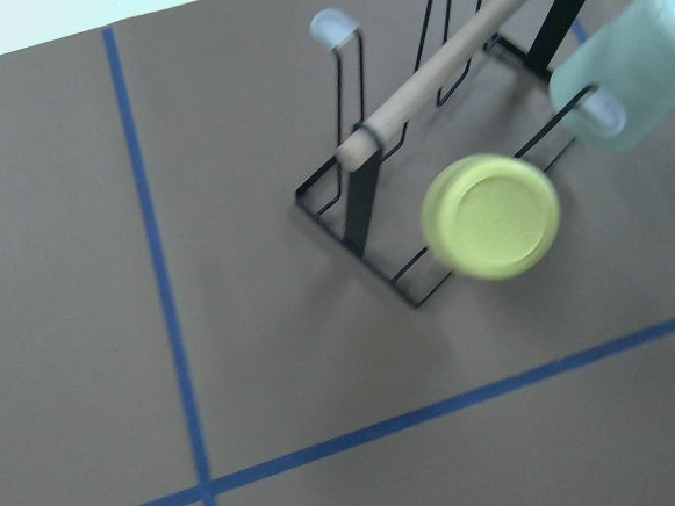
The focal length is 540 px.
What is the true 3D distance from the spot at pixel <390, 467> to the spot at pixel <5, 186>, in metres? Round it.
Roughly 0.37 m

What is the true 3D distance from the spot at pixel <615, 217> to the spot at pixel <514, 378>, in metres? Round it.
Roughly 0.15 m

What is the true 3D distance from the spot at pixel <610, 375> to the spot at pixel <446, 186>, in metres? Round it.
Roughly 0.20 m

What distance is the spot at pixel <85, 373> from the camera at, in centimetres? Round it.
Roughly 40 cm

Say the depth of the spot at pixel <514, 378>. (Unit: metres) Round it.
Roughly 0.39 m

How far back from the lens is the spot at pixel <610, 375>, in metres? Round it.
Roughly 0.39 m

